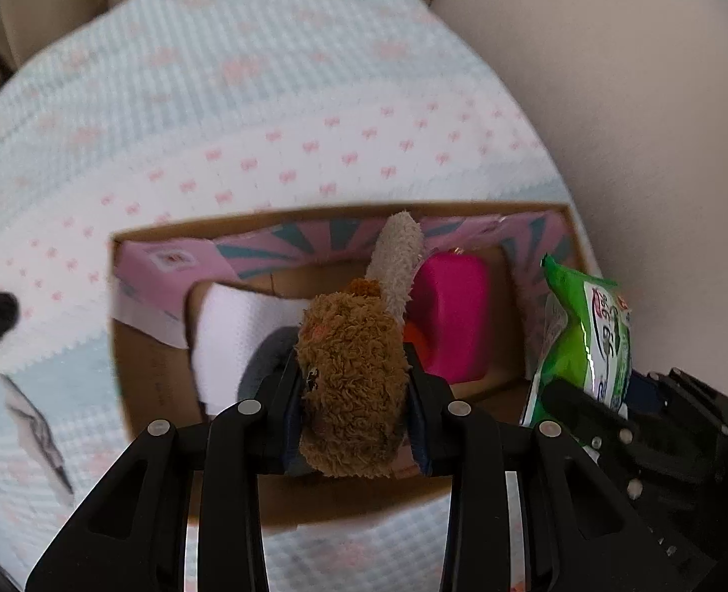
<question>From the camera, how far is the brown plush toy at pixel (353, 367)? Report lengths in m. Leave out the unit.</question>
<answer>0.089</answer>
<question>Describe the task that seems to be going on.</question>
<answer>A gripper seems to be putting a fluffy toy into a box or taking it out.</answer>
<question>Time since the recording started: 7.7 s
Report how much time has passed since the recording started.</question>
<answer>7.7 seconds</answer>
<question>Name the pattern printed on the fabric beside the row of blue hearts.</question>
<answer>The small hearts on the fabric are pink, not blue, and there is a pale blue check pattern near them.</answer>
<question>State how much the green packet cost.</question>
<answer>Can't tell from the photo.</answer>
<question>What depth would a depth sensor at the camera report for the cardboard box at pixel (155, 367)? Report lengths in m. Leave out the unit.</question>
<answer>0.160</answer>
